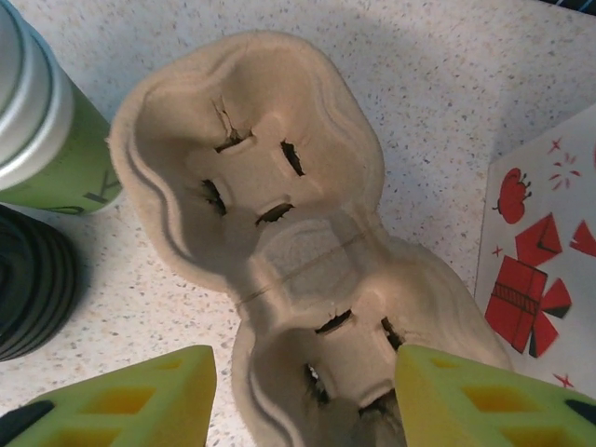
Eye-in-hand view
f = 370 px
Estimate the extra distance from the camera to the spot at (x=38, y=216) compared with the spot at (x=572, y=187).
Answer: 75 mm.
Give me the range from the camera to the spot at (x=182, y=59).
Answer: 157 mm.
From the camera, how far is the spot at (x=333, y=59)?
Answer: 280 mm.
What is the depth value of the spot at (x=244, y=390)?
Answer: 144 mm.
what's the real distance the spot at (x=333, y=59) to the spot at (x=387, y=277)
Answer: 190 mm.
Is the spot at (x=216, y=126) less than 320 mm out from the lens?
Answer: Yes.
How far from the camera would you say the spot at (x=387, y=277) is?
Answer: 167 mm.
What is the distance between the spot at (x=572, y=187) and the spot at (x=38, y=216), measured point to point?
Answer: 331 mm.
